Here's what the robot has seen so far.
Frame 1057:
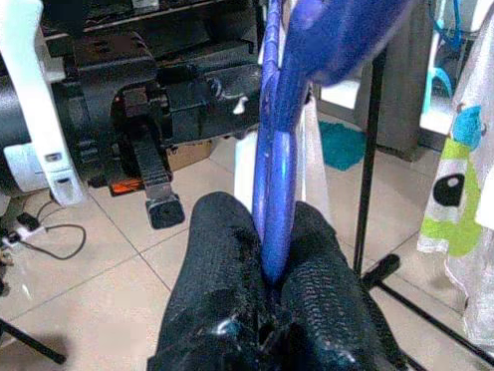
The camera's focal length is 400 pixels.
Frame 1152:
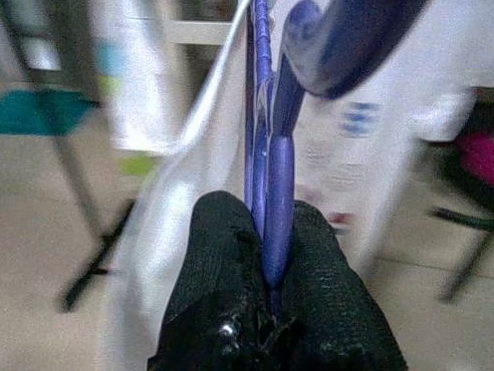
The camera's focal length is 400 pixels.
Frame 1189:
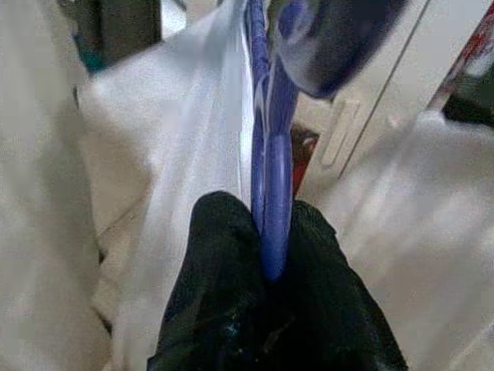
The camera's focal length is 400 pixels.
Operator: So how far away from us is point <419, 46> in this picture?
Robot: ~532 mm.
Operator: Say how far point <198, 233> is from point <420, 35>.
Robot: ~547 mm.
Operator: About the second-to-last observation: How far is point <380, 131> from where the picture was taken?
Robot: ~549 mm.
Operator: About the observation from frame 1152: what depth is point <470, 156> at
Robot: ~1098 mm.
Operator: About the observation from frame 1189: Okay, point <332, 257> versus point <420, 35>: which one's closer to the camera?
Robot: Point <332, 257>.
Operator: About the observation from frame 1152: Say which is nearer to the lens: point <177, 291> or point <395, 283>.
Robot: Point <177, 291>.
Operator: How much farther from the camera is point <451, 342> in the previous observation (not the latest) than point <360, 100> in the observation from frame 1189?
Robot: 266 mm.
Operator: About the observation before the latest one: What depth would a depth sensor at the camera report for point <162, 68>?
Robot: ~513 mm.
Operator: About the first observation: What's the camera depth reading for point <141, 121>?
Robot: ~154 mm.
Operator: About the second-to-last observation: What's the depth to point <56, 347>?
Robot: ~836 mm.
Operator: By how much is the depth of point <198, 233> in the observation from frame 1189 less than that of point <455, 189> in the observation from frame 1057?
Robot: 730 mm.
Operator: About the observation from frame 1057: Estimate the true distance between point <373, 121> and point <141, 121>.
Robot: ~726 mm.
